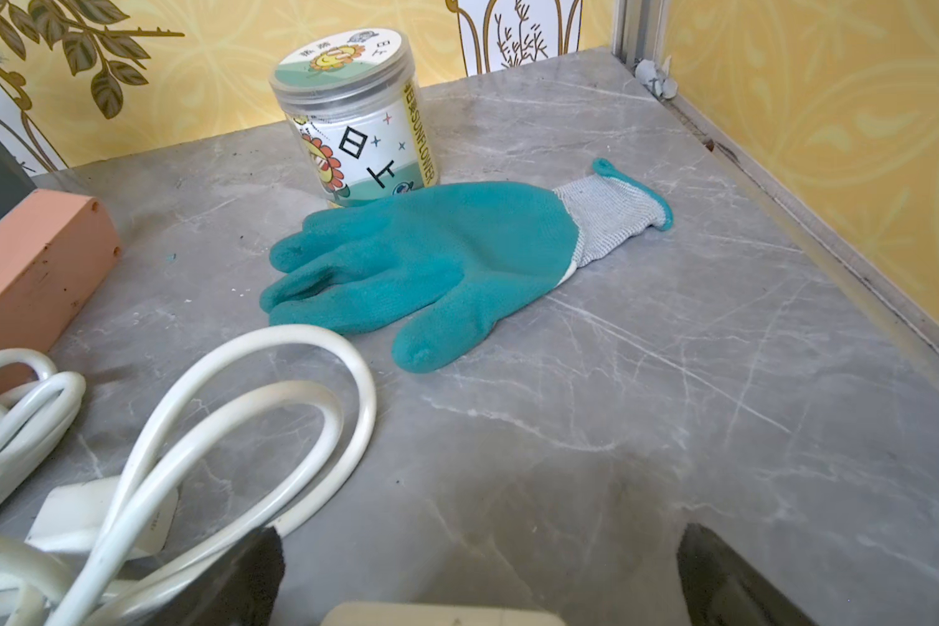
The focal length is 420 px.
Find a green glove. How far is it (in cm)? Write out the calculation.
Position in the image: (441, 257)
Edges: (268, 315), (672, 225)
Apparent span = √((672 - 268)² + (315 - 225)²) = 414 px
Real span ≈ 22.5 cm
Distance from the camera = focal length × real span / apparent span = 420 × 22.5 / 414 = 22.8 cm
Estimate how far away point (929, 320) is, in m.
0.187
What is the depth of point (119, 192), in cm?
37.6
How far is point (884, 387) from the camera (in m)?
0.169
